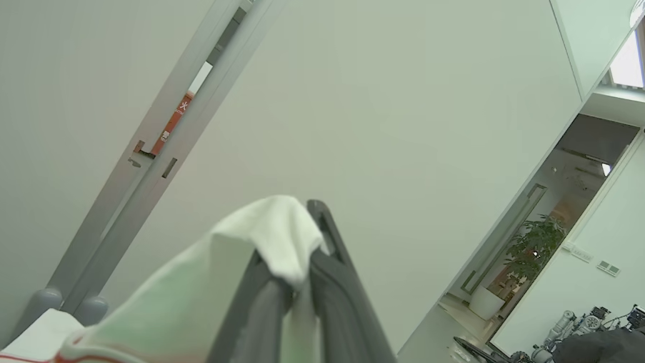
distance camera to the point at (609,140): 370.4 cm
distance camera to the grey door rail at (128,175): 48.3 cm
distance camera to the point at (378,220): 82.4 cm
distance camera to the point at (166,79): 46.6 cm
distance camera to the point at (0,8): 34.1 cm
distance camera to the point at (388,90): 68.9 cm
